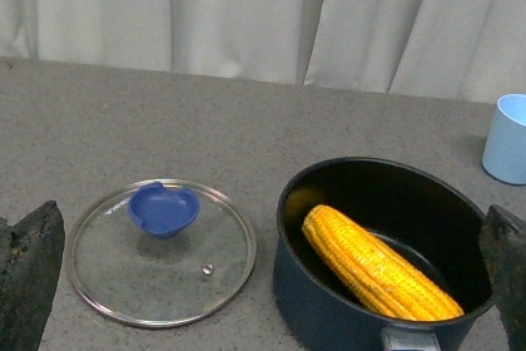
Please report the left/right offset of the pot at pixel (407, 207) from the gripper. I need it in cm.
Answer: Measured left/right from the fingertips, the pot at pixel (407, 207) sits 15.6 centimeters to the right.
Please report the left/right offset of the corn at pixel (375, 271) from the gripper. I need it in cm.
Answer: Measured left/right from the fingertips, the corn at pixel (375, 271) sits 10.4 centimeters to the right.
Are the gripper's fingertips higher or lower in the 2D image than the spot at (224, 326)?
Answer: In the 2D image, the gripper's fingertips appear higher than the spot at (224, 326).
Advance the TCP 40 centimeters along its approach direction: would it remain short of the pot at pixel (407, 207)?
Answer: no
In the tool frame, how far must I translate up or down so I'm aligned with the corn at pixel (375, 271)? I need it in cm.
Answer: For the arm to point straight at the corn at pixel (375, 271), its up/down shift in the end effector's frame is 21.1 centimeters down.
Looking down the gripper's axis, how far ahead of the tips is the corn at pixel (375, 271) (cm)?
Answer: The forward distance from the fingertips along the approach axis to the corn at pixel (375, 271) is 18.9 centimeters.
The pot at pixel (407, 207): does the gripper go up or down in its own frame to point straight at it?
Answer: In the gripper's own frame, the vertical direction toward the pot at pixel (407, 207) is down.
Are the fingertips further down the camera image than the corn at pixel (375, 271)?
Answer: No.
